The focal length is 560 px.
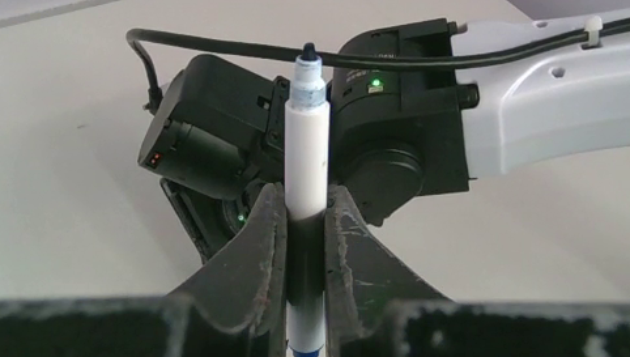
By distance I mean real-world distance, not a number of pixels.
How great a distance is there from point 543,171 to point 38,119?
0.545 metres

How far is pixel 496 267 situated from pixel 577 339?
54.4 cm

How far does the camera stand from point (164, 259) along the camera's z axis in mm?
486

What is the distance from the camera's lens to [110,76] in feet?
1.981

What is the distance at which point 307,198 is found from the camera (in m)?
0.120

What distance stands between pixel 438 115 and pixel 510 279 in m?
0.351

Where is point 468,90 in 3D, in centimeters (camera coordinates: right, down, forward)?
(6.8, -3.9, 24.6)

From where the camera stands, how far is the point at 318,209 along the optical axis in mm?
121

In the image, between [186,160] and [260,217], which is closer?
[260,217]

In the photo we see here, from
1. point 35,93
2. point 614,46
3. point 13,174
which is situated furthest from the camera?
point 35,93

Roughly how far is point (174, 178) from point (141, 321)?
26.4 cm

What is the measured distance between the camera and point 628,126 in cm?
24.7

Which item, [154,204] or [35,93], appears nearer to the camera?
[154,204]

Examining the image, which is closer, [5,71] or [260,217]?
[260,217]

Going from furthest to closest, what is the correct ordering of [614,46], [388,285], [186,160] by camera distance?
[186,160]
[614,46]
[388,285]

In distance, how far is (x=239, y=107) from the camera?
277mm

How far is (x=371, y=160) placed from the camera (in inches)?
9.88

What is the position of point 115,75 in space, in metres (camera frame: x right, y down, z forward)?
(-0.218, -0.113, 0.606)

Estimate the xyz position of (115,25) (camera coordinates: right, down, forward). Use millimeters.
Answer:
(-238, -182, 654)

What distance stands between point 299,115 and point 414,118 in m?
0.144

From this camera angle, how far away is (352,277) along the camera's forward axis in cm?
8.7

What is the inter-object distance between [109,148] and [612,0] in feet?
2.355

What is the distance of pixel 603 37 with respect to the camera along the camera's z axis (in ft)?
0.816
